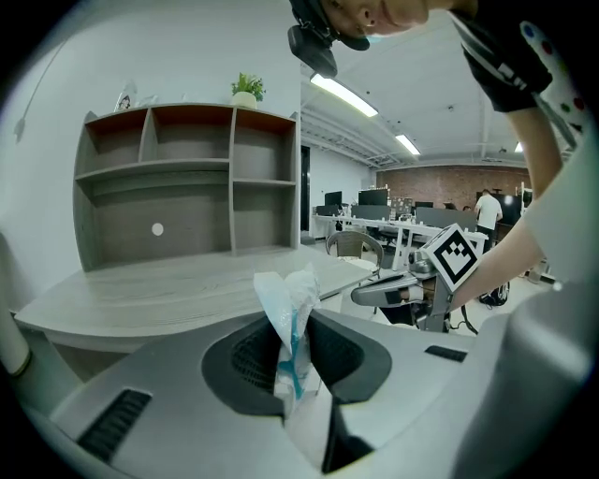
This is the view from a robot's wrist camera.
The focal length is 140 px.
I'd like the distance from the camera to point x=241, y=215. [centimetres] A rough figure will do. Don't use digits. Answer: Fifty-nine centimetres.
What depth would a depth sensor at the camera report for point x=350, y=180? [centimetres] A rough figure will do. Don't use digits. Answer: Four hundred forty-two centimetres.
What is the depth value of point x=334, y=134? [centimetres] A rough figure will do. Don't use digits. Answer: Three hundred twenty centimetres.
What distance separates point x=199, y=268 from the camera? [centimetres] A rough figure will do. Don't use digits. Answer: Thirty-seven centimetres.
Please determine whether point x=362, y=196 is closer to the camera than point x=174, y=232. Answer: No.
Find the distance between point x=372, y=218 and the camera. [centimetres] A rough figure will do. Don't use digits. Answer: Two hundred thirty-four centimetres.
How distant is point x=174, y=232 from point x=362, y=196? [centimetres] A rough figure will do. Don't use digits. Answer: Two hundred eighty-seven centimetres.
